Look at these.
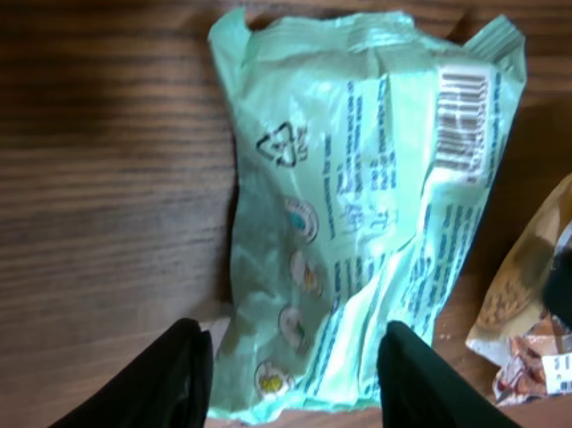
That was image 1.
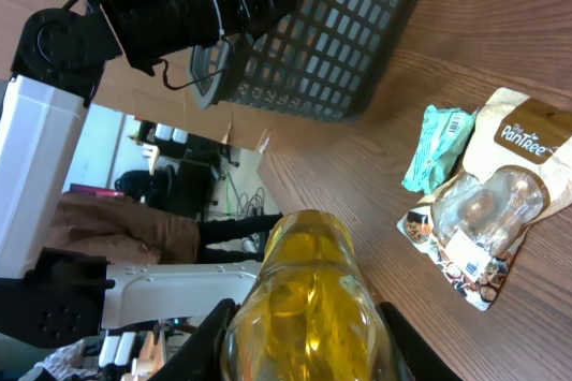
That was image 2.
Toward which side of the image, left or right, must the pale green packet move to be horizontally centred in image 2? left
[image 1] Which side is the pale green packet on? right
